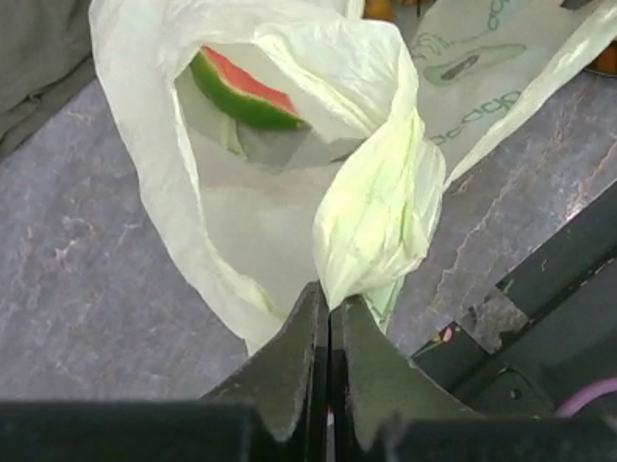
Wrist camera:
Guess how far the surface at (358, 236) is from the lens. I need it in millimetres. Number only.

131

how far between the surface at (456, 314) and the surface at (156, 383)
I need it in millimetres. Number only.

215

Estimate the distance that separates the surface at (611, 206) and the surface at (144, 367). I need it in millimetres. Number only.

341

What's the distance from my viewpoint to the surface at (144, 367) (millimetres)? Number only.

445

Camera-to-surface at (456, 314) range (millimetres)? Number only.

403

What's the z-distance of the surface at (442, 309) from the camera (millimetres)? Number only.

405

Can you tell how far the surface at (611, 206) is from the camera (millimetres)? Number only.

394

